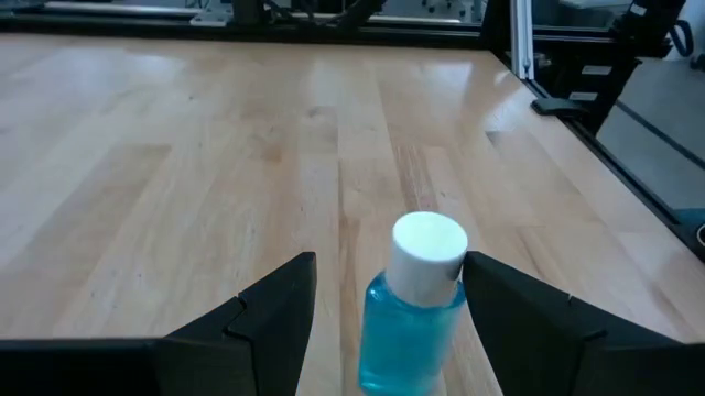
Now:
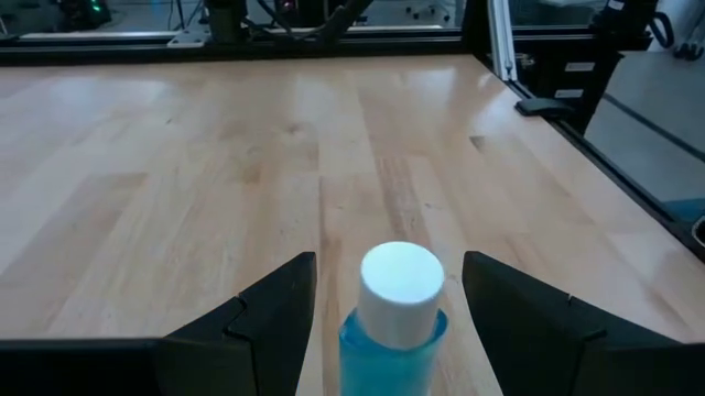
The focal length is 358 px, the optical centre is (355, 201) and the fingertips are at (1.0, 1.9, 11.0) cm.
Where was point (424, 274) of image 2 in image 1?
[450, 238]
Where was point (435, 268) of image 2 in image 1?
[460, 235]
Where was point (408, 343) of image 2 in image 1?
[430, 302]
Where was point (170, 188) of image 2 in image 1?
[194, 161]
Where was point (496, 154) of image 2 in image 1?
[510, 150]
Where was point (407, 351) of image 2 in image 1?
[429, 309]
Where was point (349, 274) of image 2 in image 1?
[367, 251]
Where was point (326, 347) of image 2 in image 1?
[345, 317]
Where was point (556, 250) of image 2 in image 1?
[565, 243]
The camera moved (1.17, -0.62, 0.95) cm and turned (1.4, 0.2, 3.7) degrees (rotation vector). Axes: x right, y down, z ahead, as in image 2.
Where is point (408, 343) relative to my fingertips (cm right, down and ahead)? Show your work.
Match in image 1: (430, 302)
Lens distortion: small
With the camera's turn undone = (430, 302) rotated by (-1.4, -0.2, -3.7) degrees = (436, 306)
Parallax in y = 306 - 343 = -37 px
Pixels from centre = 306 - 201 = 105 px
Depth = (focal length * move down - pixels from centre * move ahead) / parallax = (358 * (-0.62) - 105 * 0.95) / (-37) = (-221.96 - 99.75) / (-37) = -321.71 / (-37) = 8.7 cm
Right of the camera = (x - centre x) * depth / focal length = (408 - 355) * 8.7 / 358 = 1.3 cm
Down from the camera = (y - centre y) * depth / focal length = (343 - 201) * 8.7 / 358 = 3.5 cm
From the fingertips = (right, down, depth) - fingertips = (1.3, 3.5, 8.7) - (1.0, 1.9, 11.0) = (0.3, 1.6, -2.3) cm
Would closing now pinch that exact spot? maybe
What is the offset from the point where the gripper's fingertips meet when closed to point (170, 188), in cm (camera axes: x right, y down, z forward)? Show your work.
Match in image 1: (194, 161)
Lens distortion: small
With the camera's turn undone = (194, 161) rotated by (-1.4, -0.2, -3.7) degrees = (191, 180)
Parallax in x = 191 - 170 = 21 px
Pixels from centre = 191 - 355 = -164 px
Depth = (focal length * move right - pixels from centre * move ahead) / parallax = (358 * 1.17 - (-164) * 0.95) / 21 = (418.86 - (-155.8)) / 21 = 574.66 / 21 = 27.4 cm
Right of the camera = (x - centre x) * depth / focal length = (170 - 355) * 27.4 / 358 = -14.2 cm
Down from the camera = (y - centre y) * depth / focal length = (188 - 201) * 27.4 / 358 = -1.0 cm
From the fingertips = (right, down, depth) - fingertips = (-14.2, -1.0, 27.4) - (1.0, 1.9, 11.0) = (-15.2, -2.9, 16.4) cm
Would closing now pinch that exact spot? no
